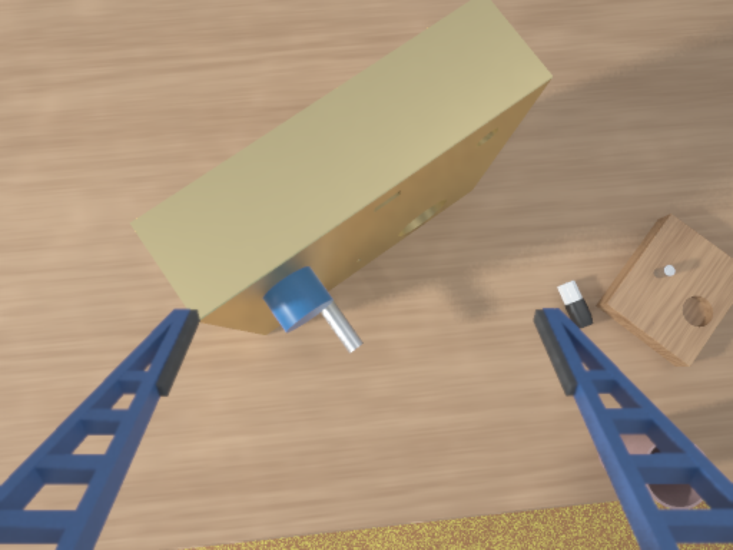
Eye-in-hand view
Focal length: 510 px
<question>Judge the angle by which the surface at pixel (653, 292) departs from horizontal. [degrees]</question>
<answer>0 deg</answer>
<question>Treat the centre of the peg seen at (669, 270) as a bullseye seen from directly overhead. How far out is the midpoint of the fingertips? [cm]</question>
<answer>23 cm</answer>
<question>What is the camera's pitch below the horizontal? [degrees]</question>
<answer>81 deg</answer>
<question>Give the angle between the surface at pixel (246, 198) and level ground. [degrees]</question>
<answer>0 deg</answer>
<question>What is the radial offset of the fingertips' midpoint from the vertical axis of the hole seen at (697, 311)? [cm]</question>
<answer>25 cm</answer>
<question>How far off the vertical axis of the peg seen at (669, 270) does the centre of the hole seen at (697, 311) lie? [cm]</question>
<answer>4 cm</answer>
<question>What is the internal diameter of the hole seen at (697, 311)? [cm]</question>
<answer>2 cm</answer>
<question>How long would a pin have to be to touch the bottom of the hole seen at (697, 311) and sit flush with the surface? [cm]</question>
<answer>1 cm</answer>
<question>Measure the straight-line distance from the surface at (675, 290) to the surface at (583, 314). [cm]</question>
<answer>7 cm</answer>
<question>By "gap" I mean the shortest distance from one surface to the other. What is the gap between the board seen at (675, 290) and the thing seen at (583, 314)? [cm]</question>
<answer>1 cm</answer>
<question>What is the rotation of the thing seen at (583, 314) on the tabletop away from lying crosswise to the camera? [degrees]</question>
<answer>68 deg</answer>
